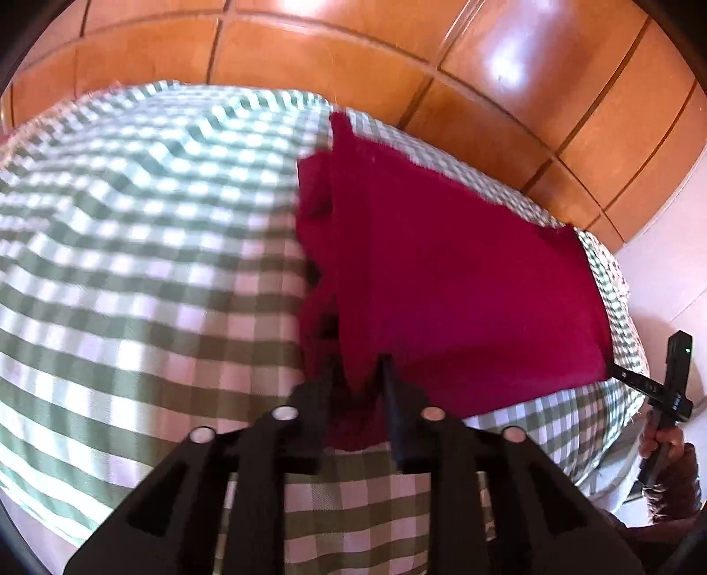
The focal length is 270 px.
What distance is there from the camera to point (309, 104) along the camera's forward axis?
0.354 m

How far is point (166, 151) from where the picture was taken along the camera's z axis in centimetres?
17.3

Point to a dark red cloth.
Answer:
(464, 274)

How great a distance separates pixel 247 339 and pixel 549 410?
0.251 metres

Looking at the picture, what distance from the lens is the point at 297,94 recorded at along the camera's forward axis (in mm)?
323

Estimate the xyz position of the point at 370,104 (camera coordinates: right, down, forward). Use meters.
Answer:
(0.032, -0.362, 0.423)

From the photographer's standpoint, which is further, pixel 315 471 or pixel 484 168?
pixel 484 168

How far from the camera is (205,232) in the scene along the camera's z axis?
0.528ft

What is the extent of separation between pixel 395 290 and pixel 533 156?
24.91 inches

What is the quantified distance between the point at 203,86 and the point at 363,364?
0.503 metres

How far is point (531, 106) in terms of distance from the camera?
0.385 metres

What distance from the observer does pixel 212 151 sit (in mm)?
206

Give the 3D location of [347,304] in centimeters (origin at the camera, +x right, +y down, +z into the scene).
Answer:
(-0.3, 0.4, 12.2)

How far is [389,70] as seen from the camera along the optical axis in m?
0.363

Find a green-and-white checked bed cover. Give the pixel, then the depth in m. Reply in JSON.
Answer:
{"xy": [133, 266], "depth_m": 0.125}

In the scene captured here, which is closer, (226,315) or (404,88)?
(226,315)

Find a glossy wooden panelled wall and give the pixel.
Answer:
[354,53]

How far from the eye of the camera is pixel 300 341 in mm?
140

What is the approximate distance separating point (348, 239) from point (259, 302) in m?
0.061

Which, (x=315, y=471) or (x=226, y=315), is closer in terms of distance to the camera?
(x=315, y=471)
